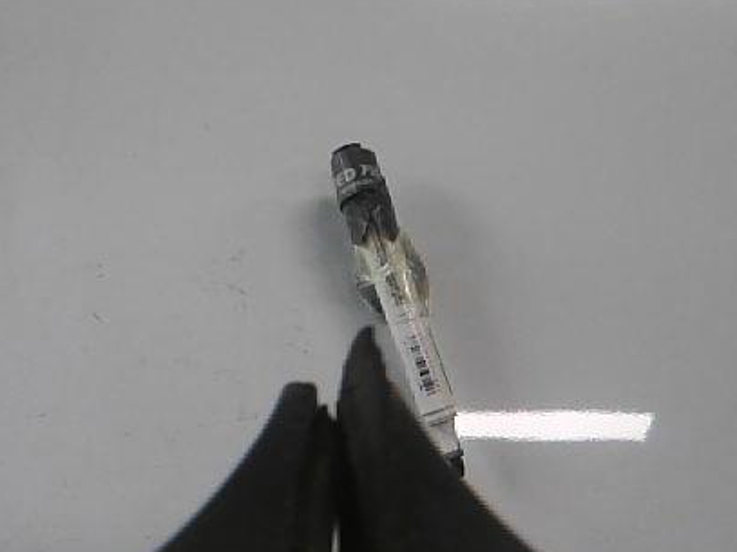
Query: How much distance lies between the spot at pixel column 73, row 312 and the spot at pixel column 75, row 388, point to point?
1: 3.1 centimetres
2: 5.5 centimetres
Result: 1
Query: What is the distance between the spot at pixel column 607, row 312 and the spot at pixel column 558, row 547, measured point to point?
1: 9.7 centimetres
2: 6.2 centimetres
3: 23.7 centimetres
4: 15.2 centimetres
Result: 1
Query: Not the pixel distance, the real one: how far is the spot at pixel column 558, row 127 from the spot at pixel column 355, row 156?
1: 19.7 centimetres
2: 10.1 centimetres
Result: 2
